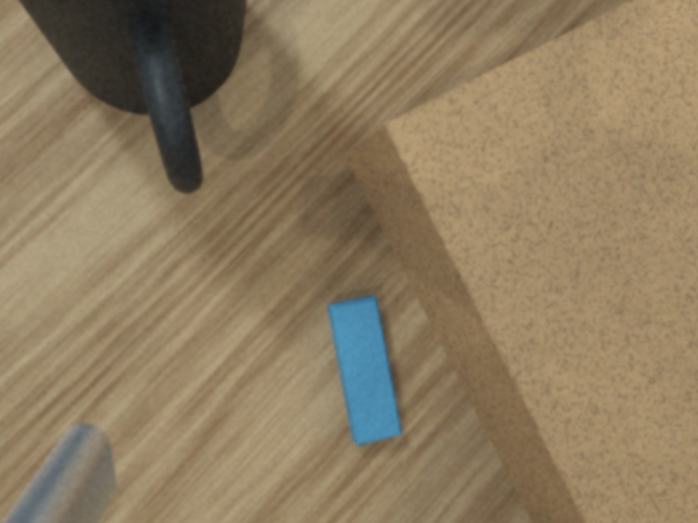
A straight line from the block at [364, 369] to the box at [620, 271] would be 96 mm long.
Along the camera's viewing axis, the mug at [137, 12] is 153 mm out.
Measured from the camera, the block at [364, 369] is 252 mm away.
